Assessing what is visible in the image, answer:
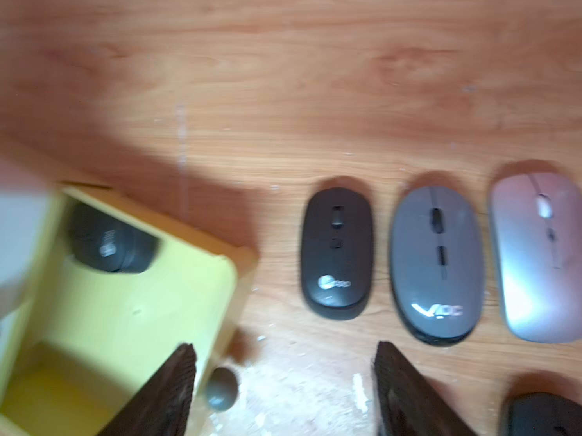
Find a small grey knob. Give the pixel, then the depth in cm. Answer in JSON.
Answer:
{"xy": [221, 387], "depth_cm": 21.4}

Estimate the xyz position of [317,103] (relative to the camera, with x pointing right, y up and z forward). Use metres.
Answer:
(0.023, 0.095, 0.230)

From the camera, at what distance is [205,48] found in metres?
0.255

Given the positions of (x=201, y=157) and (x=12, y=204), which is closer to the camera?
(x=12, y=204)

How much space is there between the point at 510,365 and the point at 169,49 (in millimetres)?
395

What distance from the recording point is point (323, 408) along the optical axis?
22.7 centimetres

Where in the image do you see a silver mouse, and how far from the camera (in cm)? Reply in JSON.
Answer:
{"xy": [547, 251], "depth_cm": 17.7}

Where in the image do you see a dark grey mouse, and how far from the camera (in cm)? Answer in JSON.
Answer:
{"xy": [437, 264], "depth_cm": 18.5}

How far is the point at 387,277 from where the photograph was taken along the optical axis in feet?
0.716

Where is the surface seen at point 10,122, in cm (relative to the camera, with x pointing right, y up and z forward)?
(-33.9, 10.8, 30.9)

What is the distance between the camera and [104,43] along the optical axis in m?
0.281

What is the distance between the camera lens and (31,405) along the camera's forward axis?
0.778 feet

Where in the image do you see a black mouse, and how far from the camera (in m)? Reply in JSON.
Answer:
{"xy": [337, 251], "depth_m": 0.200}

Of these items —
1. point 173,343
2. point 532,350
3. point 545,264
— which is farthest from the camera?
point 173,343

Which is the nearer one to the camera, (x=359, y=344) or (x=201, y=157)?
(x=359, y=344)

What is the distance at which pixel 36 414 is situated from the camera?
231 millimetres

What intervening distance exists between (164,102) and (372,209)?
22.7cm

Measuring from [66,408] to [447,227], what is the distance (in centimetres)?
36.5

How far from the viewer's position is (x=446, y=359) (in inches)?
8.20

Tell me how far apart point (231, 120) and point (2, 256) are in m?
0.195

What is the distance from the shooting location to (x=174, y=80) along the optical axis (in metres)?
0.262
